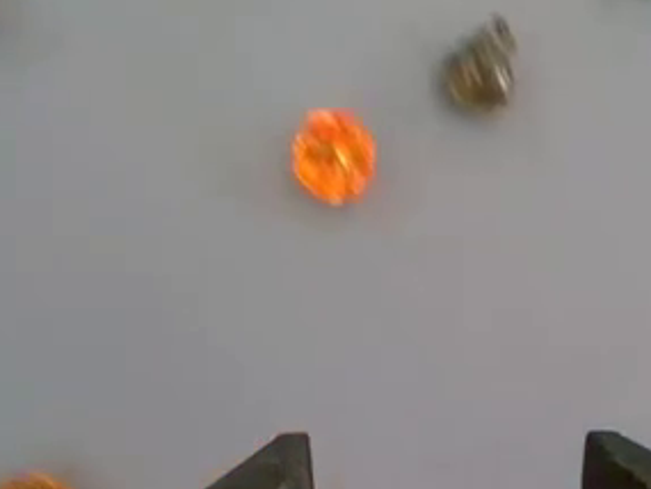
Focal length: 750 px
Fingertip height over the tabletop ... 10.6 cm
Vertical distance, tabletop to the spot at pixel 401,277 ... 0.0 cm
